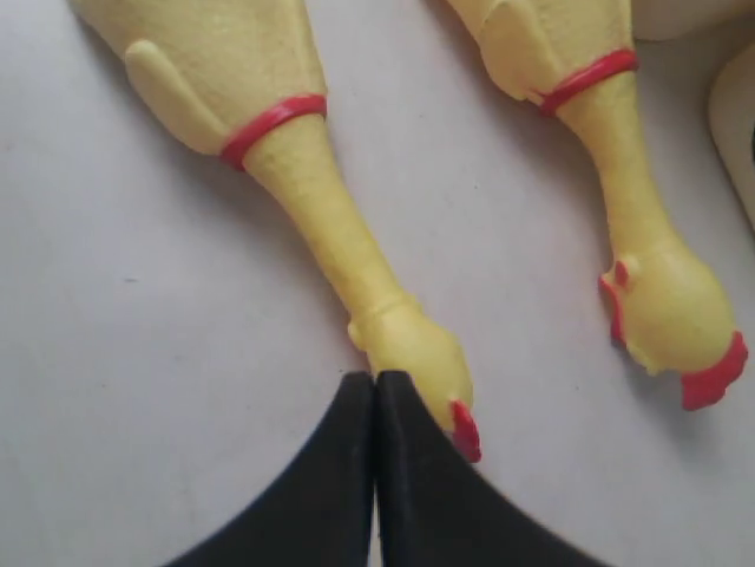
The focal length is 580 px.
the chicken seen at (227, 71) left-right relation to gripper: left
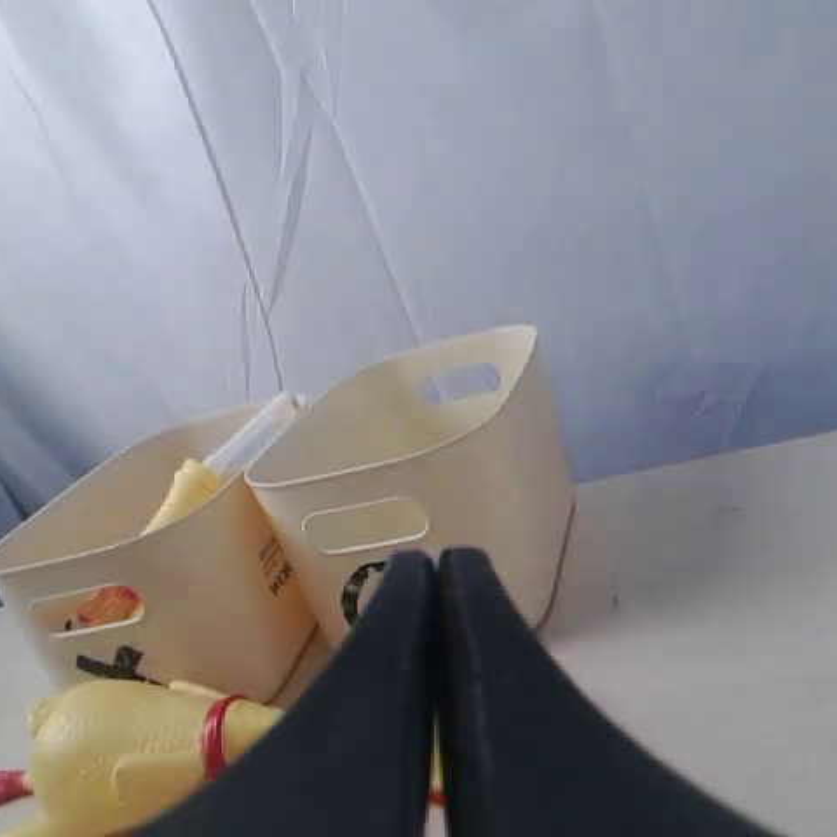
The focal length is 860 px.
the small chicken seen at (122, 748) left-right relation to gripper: left
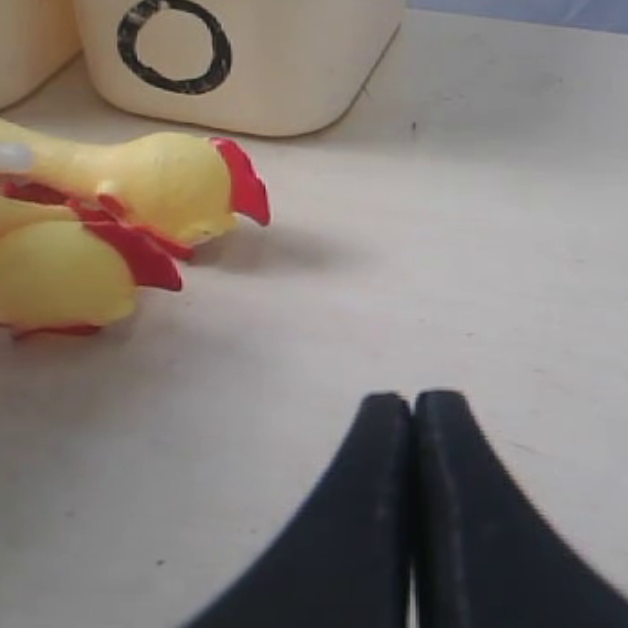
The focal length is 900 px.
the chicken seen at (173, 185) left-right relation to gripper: left
